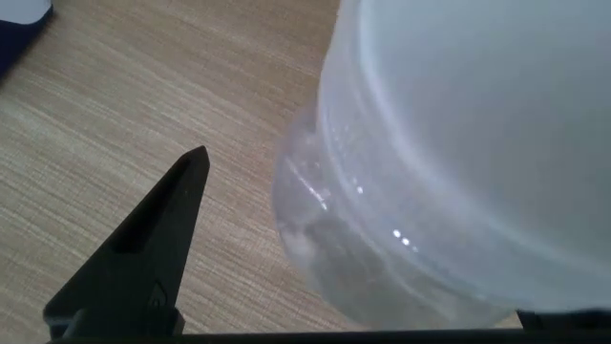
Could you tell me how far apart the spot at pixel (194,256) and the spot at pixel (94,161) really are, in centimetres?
My estimate is 10.6cm.
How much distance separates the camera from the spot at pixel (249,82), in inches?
Roughly 9.9in.
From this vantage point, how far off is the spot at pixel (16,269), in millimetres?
I'd say 208mm.
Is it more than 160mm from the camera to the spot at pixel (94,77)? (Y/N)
Y
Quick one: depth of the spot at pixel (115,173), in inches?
Around 9.0in.
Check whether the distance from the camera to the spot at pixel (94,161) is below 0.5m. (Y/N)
Y
